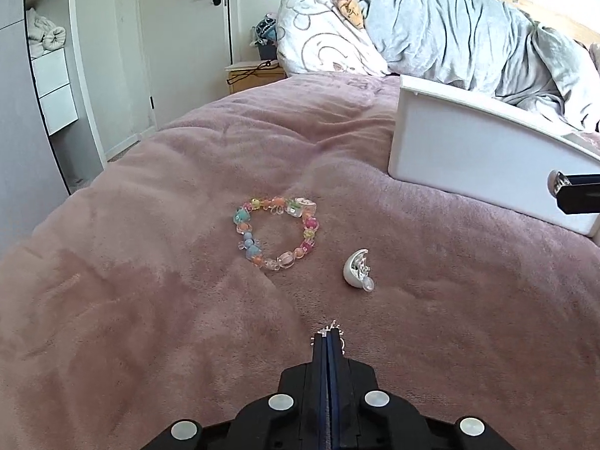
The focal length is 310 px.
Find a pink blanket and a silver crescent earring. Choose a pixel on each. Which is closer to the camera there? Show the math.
Pink blanket: at (116, 319), depth ≈ 15.5 cm
Silver crescent earring: at (358, 269), depth ≈ 20.2 cm
Compare the depths: 15.5 < 20.2
Closer to the camera: pink blanket
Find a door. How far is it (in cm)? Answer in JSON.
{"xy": [186, 19], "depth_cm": 134.1}
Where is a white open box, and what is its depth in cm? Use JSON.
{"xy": [490, 159], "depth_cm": 25.6}
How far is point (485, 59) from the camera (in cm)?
68.9
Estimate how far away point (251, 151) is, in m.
0.292
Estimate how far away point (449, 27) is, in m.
0.659
